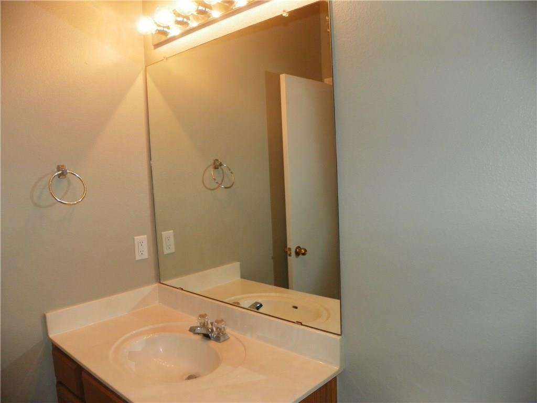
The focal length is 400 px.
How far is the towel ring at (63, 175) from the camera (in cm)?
170.0
